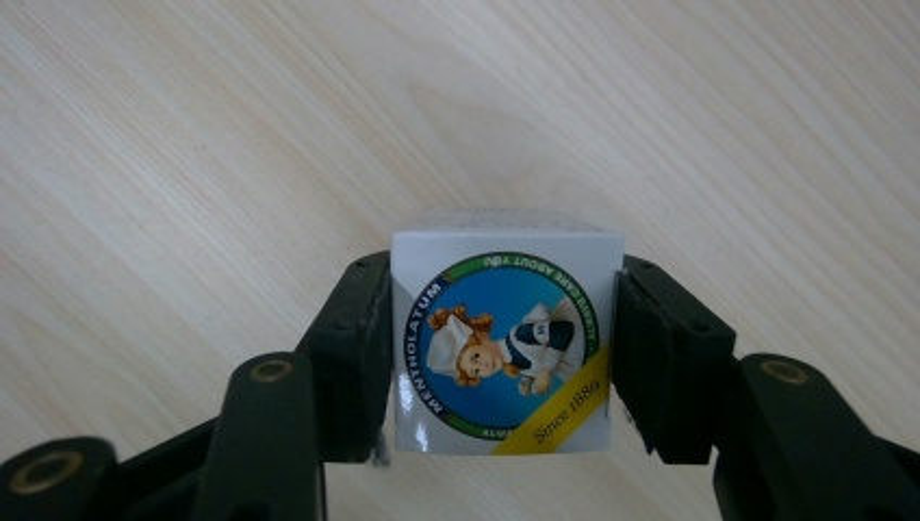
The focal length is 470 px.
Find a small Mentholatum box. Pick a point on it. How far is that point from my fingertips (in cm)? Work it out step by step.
Where the fingertips would meet: at (496, 287), depth ≈ 11.2 cm
Small Mentholatum box: at (506, 272), depth ≈ 7.7 cm
Ahead = object depth − fingertip depth = 7.7 − 11.2 = -3.5 cm
Right of the fingertips ≈ -0.1 cm
Down from the fingertips ≈ -0.5 cm
Distance = √(ahead² + right² + down²) = √((-3.5)² + (-0.1)² + (-0.5)²) = 3.5 cm
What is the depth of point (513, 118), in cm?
20.3
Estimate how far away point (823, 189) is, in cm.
21.8
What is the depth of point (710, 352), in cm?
6.5
